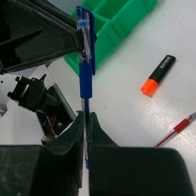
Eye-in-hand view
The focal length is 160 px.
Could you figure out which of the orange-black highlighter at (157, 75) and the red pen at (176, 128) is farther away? The orange-black highlighter
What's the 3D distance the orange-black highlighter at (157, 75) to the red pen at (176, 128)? ~12.5 cm
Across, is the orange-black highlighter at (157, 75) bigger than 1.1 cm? Yes
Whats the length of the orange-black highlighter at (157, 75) ~10.6 cm
